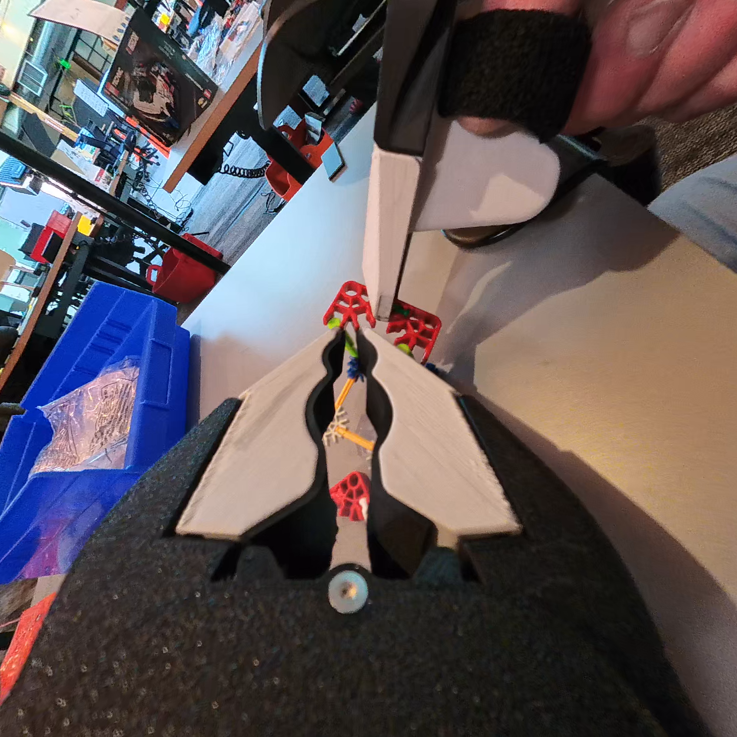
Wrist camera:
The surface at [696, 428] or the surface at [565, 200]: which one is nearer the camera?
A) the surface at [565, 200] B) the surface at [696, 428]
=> B
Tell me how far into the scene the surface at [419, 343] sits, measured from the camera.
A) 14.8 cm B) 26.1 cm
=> A
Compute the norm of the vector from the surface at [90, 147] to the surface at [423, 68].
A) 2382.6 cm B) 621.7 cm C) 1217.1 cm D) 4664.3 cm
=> B
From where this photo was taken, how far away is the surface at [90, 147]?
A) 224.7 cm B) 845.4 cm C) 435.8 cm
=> C
